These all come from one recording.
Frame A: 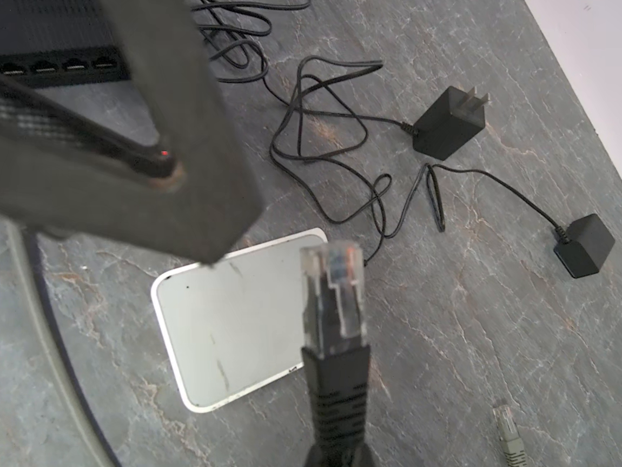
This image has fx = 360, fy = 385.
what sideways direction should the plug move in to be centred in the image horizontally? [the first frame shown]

left

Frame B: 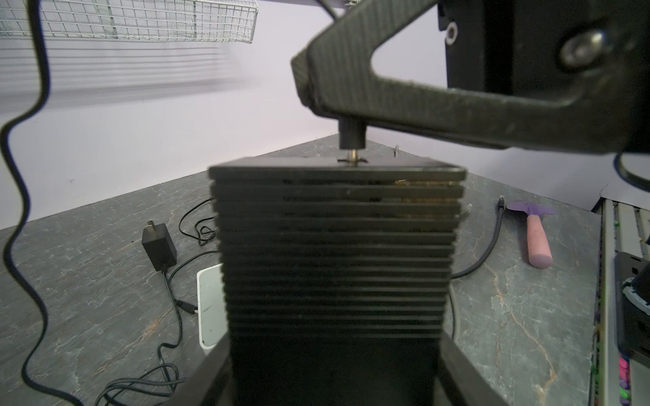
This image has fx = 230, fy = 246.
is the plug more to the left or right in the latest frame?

left

